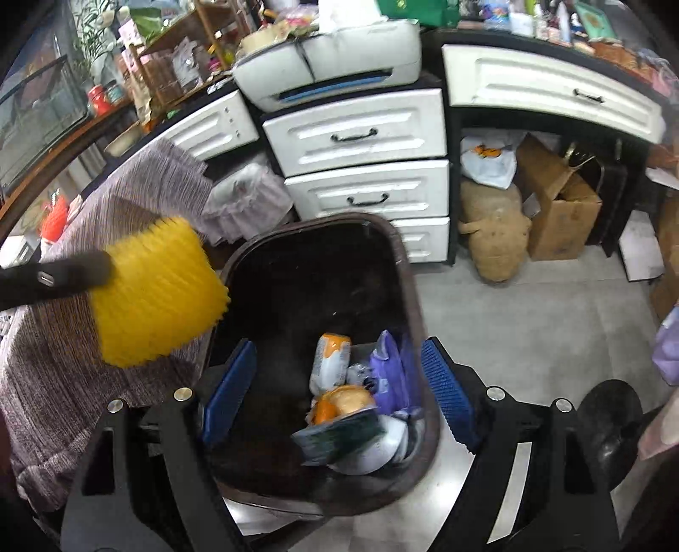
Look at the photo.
Pixel <378, 135> sits 55.0 centimeters from the camera.
When pixel <247, 145> and pixel <449, 72> are compared by camera distance, the farther is pixel <247, 145>.
The image puts pixel <229, 274> at a depth of 29.6 centimeters.
The z-distance from the camera to pixel <534, 141> is 65.4 centimeters.
